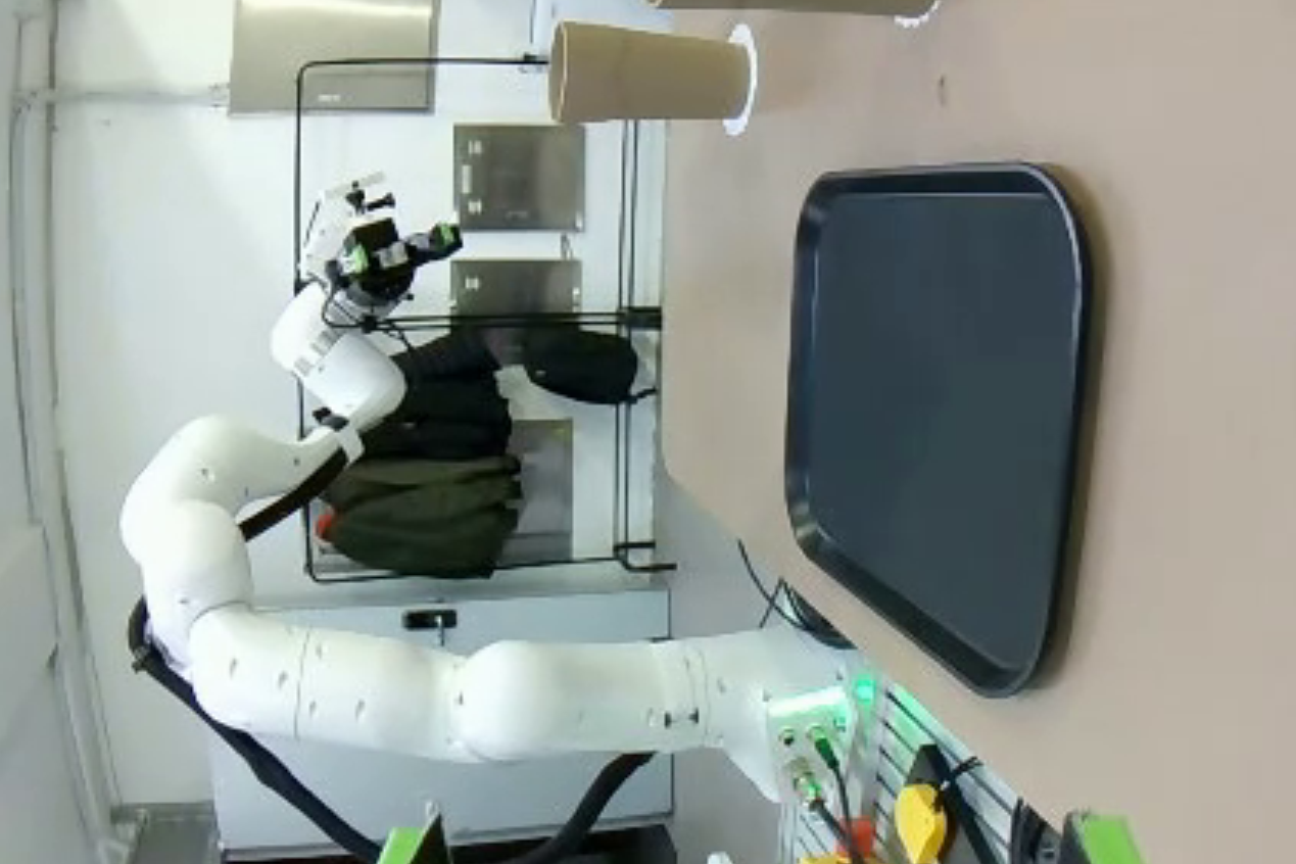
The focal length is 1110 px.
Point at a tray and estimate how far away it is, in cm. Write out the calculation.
Location: (939, 399)
Edge pixels: (925, 647), (950, 167)
Span in the image = sqrt((950 - 925)**2 + (647 - 167)**2) = 481 px
Physical span ~ 26.5 cm
Distance = focal length * physical span / span in the image = 1110 * 26.5 / 481 = 61.2 cm
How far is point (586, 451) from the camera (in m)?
4.524
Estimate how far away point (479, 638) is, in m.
4.320
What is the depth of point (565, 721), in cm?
101.2
